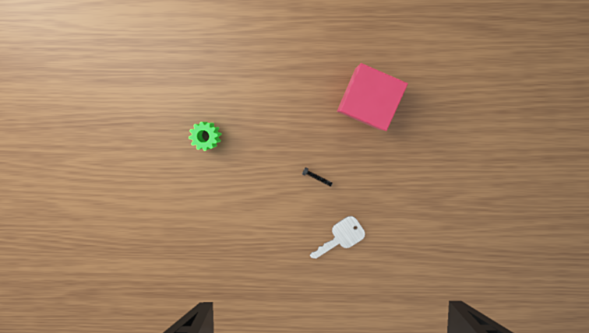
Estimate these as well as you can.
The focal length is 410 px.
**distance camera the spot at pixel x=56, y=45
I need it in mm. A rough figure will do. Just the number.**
379

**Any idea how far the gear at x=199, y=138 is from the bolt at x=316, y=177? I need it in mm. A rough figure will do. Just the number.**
113

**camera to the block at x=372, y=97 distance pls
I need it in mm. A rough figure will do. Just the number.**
334

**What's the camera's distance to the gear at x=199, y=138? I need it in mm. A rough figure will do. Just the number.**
376

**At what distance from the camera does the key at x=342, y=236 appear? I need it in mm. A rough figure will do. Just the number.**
389

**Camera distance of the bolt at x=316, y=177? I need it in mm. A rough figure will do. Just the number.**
380

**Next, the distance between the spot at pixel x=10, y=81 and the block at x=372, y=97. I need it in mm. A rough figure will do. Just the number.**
331

